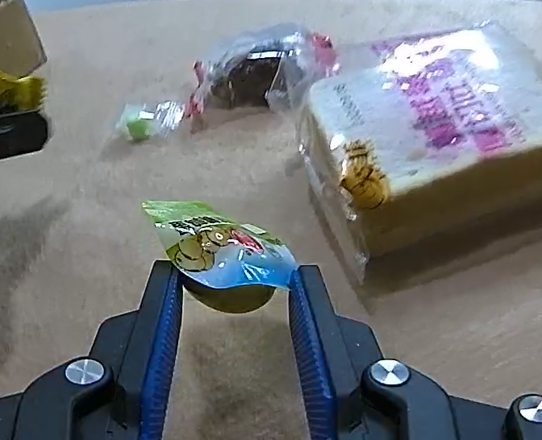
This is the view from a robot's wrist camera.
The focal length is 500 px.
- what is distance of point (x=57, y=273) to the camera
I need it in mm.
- about 195 millimeters
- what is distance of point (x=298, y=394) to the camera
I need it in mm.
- about 145 millimeters
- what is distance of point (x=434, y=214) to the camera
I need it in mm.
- about 163 millimeters
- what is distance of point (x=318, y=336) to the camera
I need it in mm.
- about 93 millimeters
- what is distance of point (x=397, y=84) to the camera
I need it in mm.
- about 186 millimeters
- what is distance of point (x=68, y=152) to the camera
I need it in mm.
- about 259 millimeters
